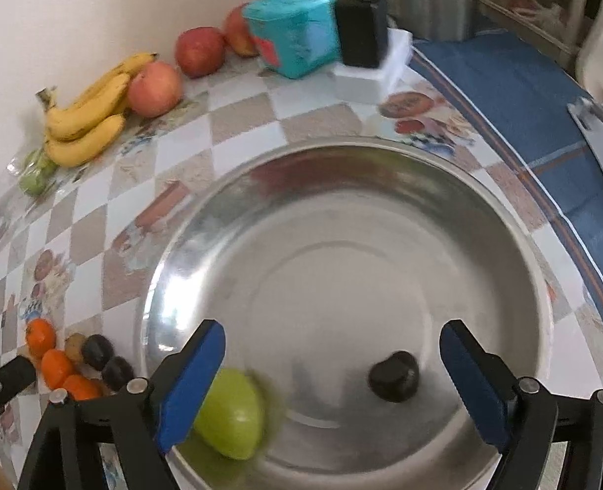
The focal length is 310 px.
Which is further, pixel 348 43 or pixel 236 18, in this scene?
pixel 236 18

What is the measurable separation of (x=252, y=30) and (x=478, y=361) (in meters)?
0.344

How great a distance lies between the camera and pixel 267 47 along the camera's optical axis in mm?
271

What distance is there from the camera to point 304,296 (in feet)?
0.605

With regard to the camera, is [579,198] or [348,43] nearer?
[579,198]

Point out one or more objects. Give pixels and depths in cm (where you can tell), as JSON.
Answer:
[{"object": "steel bowl", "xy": [504, 247], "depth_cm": 13.9}, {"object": "green fruit", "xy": [230, 415], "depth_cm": 13.1}, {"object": "white block", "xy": [361, 84], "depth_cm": 23.6}, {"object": "teal box", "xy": [294, 32], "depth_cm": 24.3}, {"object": "small dark fruit", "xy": [394, 379], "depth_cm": 13.2}, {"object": "stand", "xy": [602, 144]}]

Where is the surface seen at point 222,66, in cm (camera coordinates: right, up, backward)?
(-11.5, 24.4, -35.6)

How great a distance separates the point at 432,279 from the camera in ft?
0.549

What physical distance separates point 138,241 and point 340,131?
0.198 metres

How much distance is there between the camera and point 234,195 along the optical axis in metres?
0.201

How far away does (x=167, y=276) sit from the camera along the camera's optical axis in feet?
0.607

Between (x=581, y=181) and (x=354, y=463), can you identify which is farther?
(x=581, y=181)

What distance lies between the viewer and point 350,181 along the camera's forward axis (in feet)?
0.655

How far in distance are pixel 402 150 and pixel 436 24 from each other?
0.258 meters

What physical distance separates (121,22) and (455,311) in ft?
1.786

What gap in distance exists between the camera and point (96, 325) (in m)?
0.214

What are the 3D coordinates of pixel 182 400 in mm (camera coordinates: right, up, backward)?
(-36, -45, -75)

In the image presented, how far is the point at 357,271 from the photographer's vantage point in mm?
183
